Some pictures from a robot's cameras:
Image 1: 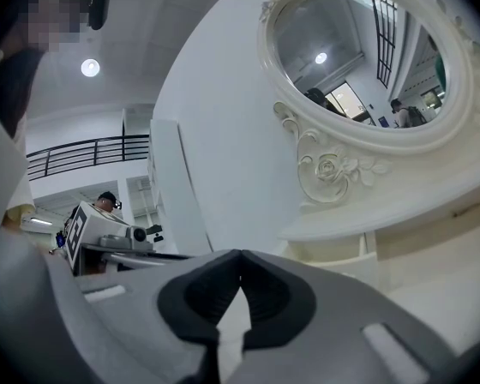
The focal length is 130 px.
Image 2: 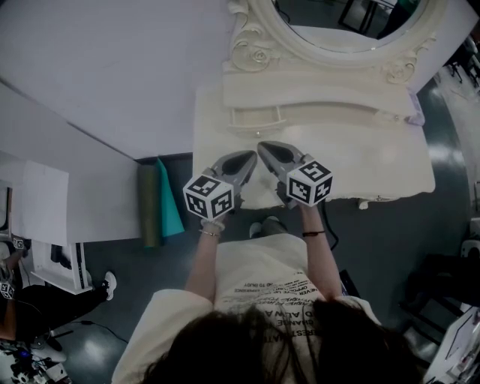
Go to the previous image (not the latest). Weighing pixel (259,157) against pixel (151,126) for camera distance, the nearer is pixel (259,157).
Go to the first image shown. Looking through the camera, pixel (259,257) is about 0.10 m away.
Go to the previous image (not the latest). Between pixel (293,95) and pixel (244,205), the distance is 0.45 m.
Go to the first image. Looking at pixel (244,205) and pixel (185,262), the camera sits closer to pixel (185,262).
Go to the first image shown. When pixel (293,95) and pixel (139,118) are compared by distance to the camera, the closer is pixel (293,95).
